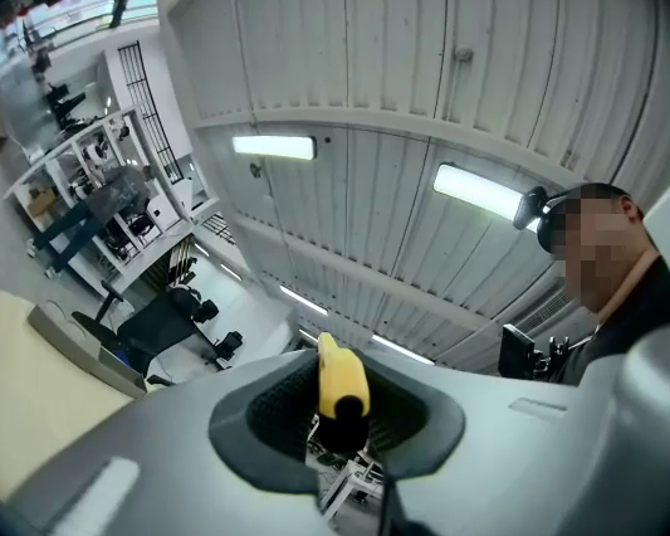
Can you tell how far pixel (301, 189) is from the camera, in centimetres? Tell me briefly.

Pixel (301, 189) appears at a camera distance of 231.3 cm.

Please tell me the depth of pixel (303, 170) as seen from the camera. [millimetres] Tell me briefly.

Pixel (303, 170) has a depth from the camera of 2073 mm.

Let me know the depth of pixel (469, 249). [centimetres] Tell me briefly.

The distance from the camera to pixel (469, 249) is 168.5 cm.

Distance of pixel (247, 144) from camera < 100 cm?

No.

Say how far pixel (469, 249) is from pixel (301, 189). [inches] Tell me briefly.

Measured in 3D, the distance from pixel (469, 249) to pixel (301, 189) is 82.0 in.

